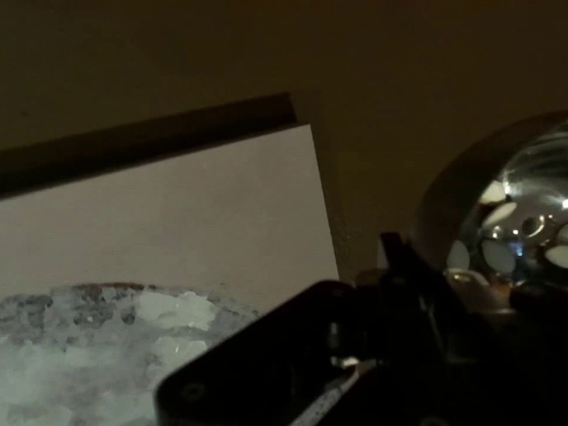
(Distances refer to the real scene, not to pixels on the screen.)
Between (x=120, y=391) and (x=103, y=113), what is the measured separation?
29.1cm

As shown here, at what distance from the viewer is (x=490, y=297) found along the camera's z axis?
11.5cm

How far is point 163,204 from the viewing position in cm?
45.6

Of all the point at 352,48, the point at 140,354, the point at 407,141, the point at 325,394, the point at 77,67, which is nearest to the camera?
the point at 325,394

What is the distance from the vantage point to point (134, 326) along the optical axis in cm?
46.8

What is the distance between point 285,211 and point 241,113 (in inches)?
4.80

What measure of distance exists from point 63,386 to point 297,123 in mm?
369

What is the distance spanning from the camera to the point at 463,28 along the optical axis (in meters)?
0.58

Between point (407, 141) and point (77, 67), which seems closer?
point (77, 67)

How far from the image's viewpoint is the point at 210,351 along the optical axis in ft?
0.32

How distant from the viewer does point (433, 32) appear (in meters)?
0.56

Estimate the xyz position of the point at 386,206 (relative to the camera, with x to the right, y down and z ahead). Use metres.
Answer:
(0.143, -0.010, 0.596)

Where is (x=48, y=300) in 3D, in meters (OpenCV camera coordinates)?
(-0.223, 0.083, 0.435)

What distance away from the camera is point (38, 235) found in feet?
1.38

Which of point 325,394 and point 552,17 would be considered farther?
point 552,17

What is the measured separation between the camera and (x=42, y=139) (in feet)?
1.43

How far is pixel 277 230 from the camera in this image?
0.51 m

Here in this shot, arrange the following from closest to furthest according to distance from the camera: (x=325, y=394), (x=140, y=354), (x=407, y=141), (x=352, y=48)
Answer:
(x=325, y=394) < (x=140, y=354) < (x=352, y=48) < (x=407, y=141)

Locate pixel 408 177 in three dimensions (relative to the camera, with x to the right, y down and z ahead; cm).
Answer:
(17.6, -5.1, 60.0)

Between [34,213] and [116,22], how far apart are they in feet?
0.65

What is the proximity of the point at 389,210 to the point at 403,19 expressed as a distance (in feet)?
0.82

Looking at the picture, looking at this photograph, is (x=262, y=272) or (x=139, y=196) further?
(x=262, y=272)

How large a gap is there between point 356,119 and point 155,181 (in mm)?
260
